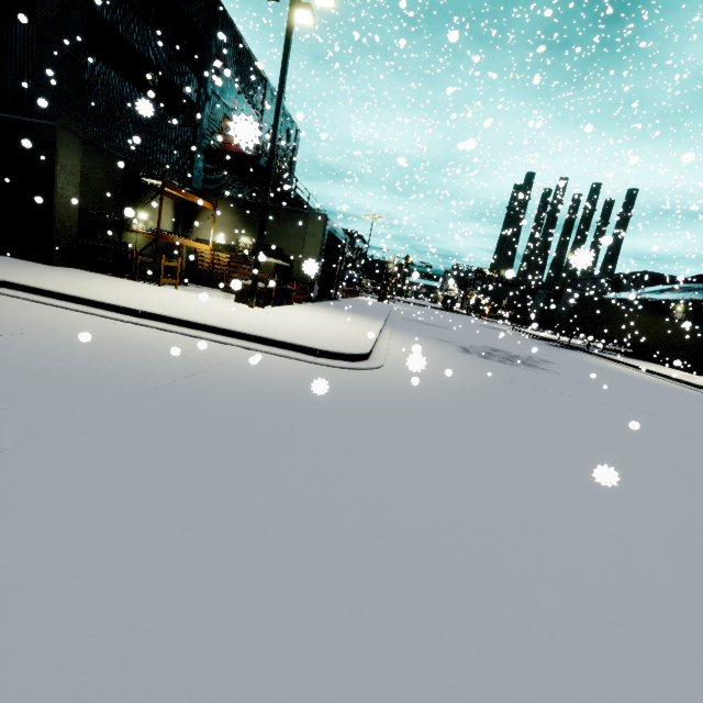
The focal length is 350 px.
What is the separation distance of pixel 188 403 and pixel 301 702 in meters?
3.37

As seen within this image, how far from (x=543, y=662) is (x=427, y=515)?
119 centimetres

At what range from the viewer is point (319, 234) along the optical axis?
768 inches

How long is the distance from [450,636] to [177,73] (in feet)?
77.7

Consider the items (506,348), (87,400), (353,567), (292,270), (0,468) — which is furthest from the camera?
(292,270)

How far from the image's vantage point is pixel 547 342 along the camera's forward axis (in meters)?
32.4

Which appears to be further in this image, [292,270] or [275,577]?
[292,270]

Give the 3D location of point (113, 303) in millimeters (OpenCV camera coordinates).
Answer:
(-5508, -1107, 8141)

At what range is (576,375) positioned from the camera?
13781mm

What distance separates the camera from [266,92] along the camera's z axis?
86.1 feet

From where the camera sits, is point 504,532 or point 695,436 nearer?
point 504,532

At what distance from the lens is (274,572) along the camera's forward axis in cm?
211

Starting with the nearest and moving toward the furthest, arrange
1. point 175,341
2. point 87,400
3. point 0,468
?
point 0,468 < point 87,400 < point 175,341

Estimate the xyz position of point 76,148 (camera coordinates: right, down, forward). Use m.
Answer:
(-10.23, -7.53, 13.06)

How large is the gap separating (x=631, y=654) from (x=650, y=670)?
96 mm

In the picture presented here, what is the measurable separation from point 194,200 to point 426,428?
1785 centimetres

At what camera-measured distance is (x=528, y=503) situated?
350 cm

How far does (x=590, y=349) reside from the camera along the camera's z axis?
2875 cm

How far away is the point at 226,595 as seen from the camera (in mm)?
1909

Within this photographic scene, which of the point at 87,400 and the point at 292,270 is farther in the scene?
the point at 292,270

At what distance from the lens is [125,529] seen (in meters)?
2.22

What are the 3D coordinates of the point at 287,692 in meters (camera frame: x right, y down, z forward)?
(-0.28, 1.48, 1.53)

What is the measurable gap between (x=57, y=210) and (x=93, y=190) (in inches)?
81.3
